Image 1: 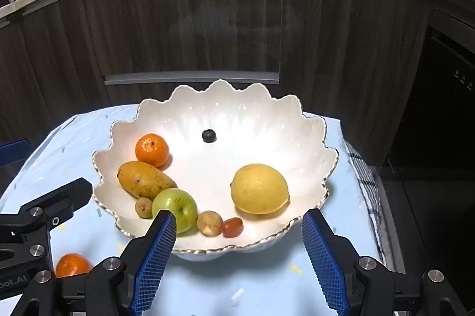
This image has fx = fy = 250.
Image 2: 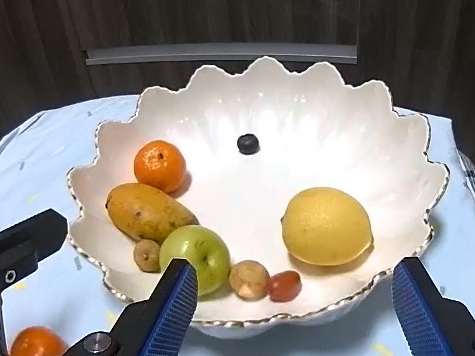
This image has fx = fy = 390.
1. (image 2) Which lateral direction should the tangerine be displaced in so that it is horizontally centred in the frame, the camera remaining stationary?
right
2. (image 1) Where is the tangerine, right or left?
left
